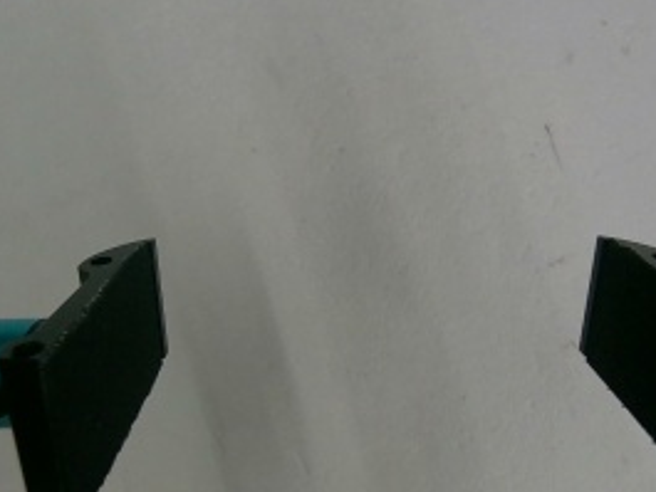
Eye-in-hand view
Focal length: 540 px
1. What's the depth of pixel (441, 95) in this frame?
Approx. 17.7 centimetres.
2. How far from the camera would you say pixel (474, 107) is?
Approx. 17.8 centimetres.
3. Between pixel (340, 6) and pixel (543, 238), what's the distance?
Approx. 10.1 centimetres.
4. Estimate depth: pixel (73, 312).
Approx. 7.4 centimetres.
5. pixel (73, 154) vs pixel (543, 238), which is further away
Pixel (543, 238).
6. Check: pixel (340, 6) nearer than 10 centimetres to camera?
No.
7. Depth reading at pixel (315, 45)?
Approx. 17.0 centimetres.
